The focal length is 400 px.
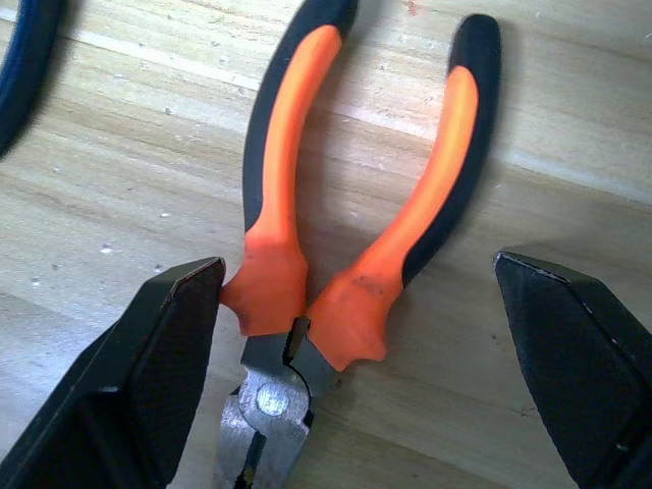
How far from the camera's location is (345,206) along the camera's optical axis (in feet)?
0.360

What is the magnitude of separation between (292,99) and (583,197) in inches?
3.11

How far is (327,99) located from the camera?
0.368 ft

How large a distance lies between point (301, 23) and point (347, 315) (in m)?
0.072

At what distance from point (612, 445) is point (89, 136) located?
145mm

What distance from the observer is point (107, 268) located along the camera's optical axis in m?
0.119

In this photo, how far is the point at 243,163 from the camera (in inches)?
3.93

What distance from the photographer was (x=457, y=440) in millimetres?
104

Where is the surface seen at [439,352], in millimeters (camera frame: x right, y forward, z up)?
(32, 105, -29)

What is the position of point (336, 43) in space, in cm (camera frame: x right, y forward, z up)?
(0.4, 10.0, 5.0)

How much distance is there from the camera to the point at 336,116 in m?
0.111

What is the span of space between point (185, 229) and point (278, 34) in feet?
0.205

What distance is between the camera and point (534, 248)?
0.104m

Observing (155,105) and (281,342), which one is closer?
(281,342)

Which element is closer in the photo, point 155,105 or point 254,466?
point 254,466

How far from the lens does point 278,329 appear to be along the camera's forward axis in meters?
0.094

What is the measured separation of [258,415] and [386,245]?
50mm

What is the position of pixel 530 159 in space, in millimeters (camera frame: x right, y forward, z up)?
(56, 105, 22)

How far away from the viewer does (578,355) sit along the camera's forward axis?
0.228ft

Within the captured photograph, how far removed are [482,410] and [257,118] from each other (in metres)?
0.094
